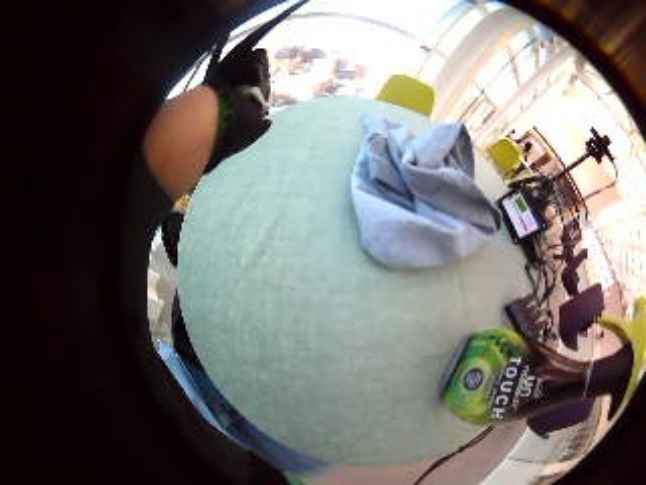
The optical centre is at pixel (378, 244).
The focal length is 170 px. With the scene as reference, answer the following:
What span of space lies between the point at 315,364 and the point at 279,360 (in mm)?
28

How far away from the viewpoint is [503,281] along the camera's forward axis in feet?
0.76

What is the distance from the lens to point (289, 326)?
0.343ft

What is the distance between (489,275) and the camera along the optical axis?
0.726ft

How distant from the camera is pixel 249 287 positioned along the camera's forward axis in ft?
0.34

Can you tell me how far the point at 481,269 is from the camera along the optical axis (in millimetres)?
218

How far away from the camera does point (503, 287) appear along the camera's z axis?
226 mm

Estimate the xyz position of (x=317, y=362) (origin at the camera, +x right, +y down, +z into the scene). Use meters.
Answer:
(-0.046, 0.090, 0.099)

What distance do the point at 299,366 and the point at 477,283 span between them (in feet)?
0.75

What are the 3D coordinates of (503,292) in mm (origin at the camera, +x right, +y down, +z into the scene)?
(212, 81, 221)

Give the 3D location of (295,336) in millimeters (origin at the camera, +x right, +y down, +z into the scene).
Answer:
(-63, 70, 103)

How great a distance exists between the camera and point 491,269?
9.04 inches

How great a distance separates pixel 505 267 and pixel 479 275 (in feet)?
0.34

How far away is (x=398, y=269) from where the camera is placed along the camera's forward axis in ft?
0.54

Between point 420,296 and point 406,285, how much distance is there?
1.9 cm

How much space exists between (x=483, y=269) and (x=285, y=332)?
262mm

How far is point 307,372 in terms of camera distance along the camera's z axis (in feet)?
0.30
